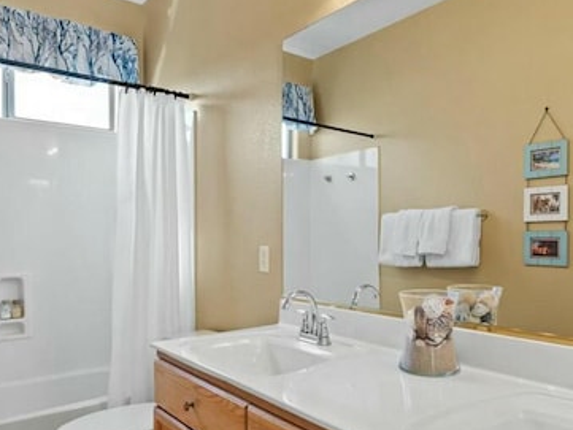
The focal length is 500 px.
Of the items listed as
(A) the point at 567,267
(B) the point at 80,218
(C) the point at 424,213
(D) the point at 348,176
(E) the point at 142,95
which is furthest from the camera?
(B) the point at 80,218

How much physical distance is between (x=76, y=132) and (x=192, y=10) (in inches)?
42.0

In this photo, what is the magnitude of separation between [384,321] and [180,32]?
230cm

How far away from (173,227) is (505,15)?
6.43 ft

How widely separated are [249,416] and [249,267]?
3.85 ft

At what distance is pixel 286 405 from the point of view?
1075 millimetres

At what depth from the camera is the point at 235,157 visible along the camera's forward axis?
2.50 metres

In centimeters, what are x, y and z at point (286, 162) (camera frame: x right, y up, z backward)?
(1, 22, -212)

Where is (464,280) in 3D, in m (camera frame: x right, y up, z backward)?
(0.51, -0.18, -1.35)

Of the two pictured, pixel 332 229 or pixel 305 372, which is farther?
pixel 332 229

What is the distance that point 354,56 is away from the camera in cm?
178

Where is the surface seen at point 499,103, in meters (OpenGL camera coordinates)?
(0.56, 0.29, -1.28)

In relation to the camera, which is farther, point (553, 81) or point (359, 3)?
point (359, 3)

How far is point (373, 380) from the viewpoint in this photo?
1.21m

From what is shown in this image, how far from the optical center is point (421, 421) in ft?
2.98

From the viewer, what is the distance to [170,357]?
5.66 feet

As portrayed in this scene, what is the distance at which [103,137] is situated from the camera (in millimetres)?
3375

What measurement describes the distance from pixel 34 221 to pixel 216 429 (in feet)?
7.33

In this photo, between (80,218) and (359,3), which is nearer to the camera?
(359,3)

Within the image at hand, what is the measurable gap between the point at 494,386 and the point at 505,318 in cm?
21

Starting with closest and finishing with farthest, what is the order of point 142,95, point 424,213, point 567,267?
1. point 567,267
2. point 424,213
3. point 142,95

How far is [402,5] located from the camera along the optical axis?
1.61 meters

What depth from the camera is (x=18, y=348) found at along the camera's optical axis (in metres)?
3.01
